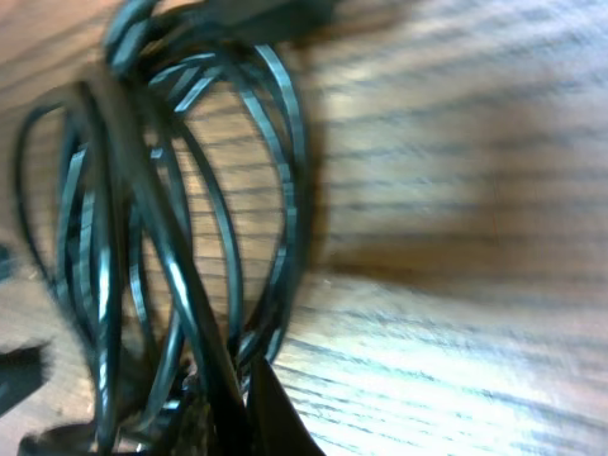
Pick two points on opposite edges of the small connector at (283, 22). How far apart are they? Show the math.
Real size: about 2.9 cm
Opposite edges: (214, 22), (327, 22)
Size in pixels = 327 - 214 = 113 px
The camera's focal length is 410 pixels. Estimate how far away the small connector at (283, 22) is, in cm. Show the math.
Depth = focal length * real size / size in pixels = 410 * 2.9 / 113 = 10.5 cm
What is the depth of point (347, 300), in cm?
11.6
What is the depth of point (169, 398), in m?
0.13
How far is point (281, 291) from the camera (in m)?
0.12
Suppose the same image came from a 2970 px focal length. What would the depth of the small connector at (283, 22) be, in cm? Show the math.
Depth = focal length * real size / size in pixels = 2970 * 2.9 / 113 = 76.2 cm
